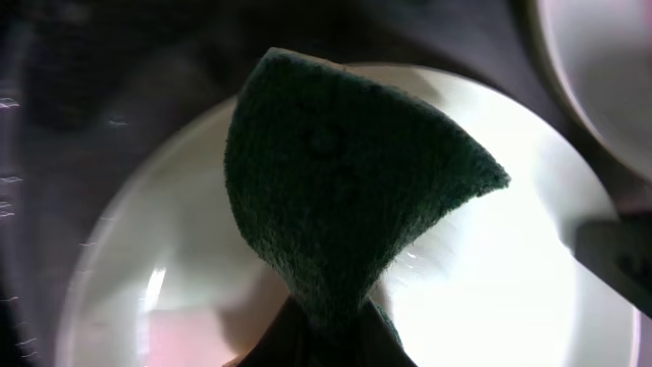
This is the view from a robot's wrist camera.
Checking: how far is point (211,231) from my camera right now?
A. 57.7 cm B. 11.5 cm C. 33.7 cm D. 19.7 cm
B. 11.5 cm

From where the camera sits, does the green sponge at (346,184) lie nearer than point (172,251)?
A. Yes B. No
A. Yes

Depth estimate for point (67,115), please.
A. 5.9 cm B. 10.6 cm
B. 10.6 cm

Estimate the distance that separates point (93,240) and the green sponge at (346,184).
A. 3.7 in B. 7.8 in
A. 3.7 in

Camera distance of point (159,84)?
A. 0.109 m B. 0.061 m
A. 0.109 m

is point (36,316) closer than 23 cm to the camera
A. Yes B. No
A. Yes

